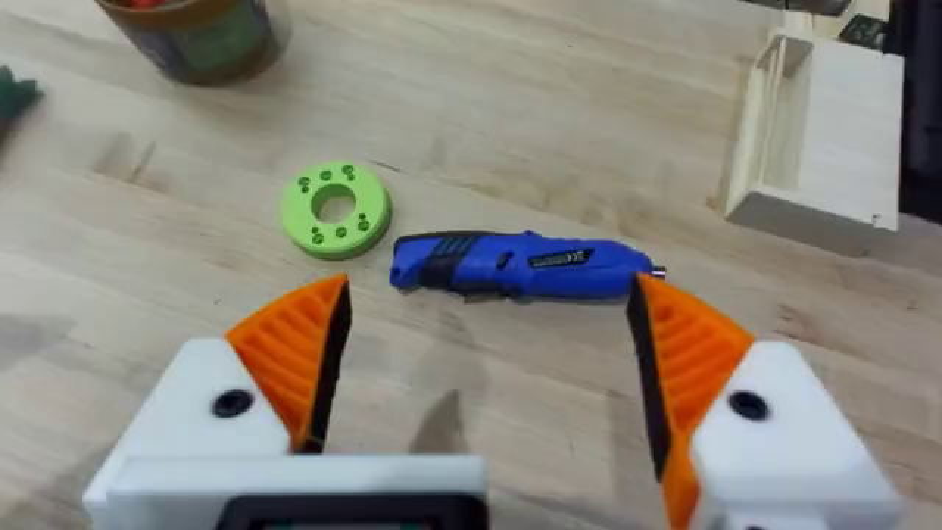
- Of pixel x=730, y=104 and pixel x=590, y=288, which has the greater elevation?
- Pixel x=590, y=288.
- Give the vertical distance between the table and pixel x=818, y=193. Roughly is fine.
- Around 5cm.
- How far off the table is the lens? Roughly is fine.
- Around 42cm.
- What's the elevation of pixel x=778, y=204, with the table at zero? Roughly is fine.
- Around 4cm.
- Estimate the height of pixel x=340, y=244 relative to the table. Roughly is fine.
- Around 2cm.
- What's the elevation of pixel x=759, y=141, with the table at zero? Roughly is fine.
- Around 2cm.
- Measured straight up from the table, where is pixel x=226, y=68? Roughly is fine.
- Around 2cm.
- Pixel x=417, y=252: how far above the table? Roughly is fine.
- Around 4cm.
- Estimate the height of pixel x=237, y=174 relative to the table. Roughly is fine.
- Around 0cm.
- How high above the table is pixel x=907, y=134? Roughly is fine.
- Around 5cm.
